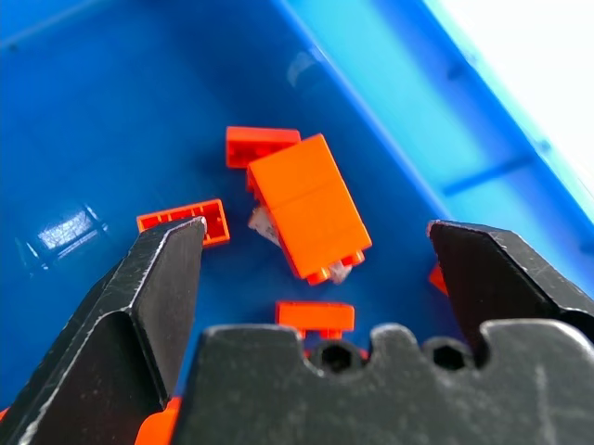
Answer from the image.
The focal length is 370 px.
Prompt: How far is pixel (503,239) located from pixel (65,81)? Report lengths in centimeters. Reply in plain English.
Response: That's roughly 17.9 cm.

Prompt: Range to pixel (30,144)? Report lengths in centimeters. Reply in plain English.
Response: The camera is 15.2 cm from pixel (30,144).

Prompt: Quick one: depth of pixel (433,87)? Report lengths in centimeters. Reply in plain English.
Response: Pixel (433,87) sits about 13.7 cm away.

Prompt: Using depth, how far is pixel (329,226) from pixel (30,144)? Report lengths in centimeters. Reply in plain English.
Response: ~12.9 cm

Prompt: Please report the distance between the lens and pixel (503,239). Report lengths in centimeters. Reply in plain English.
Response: Looks like 7.4 cm.

